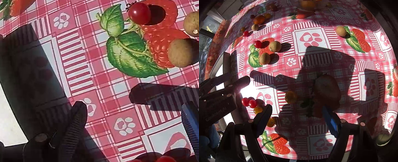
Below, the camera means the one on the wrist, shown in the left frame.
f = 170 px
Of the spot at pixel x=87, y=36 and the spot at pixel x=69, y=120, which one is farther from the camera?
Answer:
the spot at pixel x=87, y=36
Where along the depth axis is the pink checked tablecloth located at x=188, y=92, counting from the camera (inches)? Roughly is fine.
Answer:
6in
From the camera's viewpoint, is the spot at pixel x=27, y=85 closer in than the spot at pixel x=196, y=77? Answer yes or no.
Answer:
no
